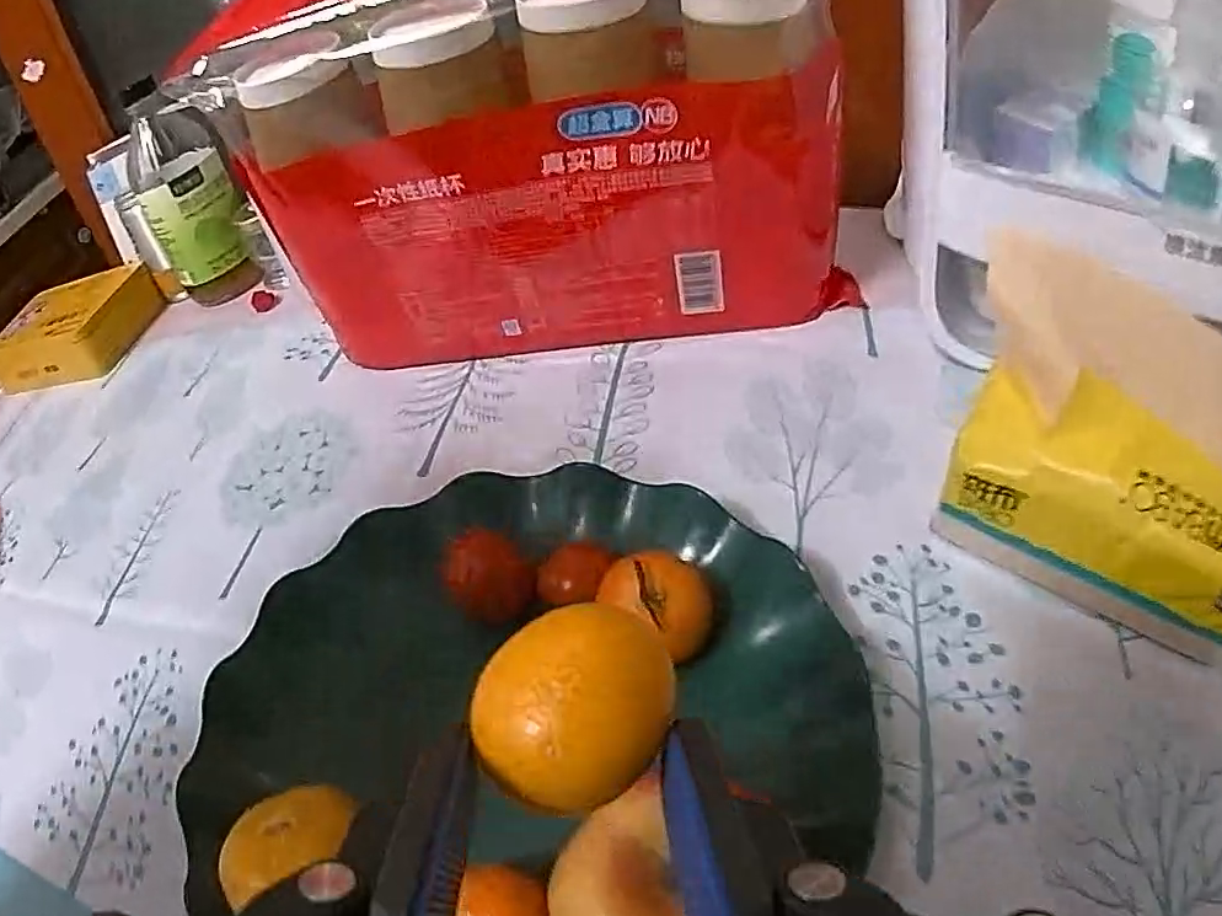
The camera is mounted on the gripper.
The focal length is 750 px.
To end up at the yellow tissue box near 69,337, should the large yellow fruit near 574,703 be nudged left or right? Left
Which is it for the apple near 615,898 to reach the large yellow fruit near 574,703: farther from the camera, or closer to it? Closer
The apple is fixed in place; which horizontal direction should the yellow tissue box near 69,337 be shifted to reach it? Right
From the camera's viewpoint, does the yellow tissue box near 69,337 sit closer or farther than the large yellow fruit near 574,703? Farther
